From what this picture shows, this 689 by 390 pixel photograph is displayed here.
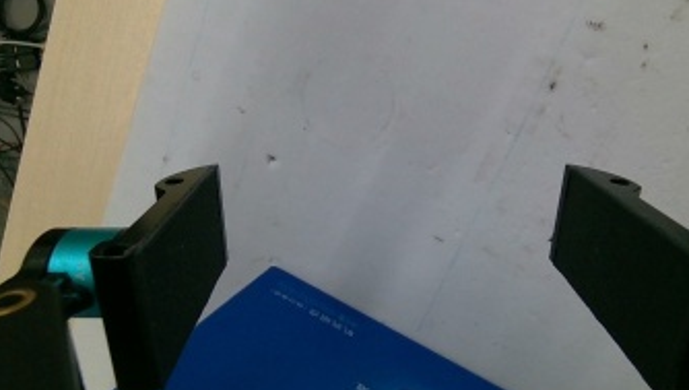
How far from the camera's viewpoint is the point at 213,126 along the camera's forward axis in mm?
261

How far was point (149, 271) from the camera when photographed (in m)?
0.073

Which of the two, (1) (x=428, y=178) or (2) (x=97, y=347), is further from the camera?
(2) (x=97, y=347)

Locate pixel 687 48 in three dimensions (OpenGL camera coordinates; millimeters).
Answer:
(153, 65, -193)

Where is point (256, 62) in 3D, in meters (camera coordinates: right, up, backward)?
(-0.048, 0.073, -0.246)

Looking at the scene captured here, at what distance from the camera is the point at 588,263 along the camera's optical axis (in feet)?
0.310

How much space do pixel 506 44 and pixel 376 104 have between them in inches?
2.74

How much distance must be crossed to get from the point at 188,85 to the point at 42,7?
1102 millimetres

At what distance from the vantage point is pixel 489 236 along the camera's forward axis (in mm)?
231

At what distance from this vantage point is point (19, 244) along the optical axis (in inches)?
13.31

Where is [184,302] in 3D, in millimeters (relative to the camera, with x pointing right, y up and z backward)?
(-31, -21, -87)

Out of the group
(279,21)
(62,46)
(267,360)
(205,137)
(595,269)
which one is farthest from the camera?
(62,46)

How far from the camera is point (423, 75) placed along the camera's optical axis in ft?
0.736

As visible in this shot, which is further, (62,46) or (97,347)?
(97,347)

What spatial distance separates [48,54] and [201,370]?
25.3 cm

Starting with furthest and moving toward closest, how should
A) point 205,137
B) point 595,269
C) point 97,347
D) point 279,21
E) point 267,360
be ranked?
point 97,347 > point 205,137 > point 279,21 > point 267,360 > point 595,269

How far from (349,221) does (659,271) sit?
18.3cm

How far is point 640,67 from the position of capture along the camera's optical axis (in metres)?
0.199

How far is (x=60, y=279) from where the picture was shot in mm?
74

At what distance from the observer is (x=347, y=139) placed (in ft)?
0.791

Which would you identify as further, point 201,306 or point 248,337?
point 248,337

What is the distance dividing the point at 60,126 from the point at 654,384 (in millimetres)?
349

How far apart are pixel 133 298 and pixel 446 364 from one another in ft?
0.684
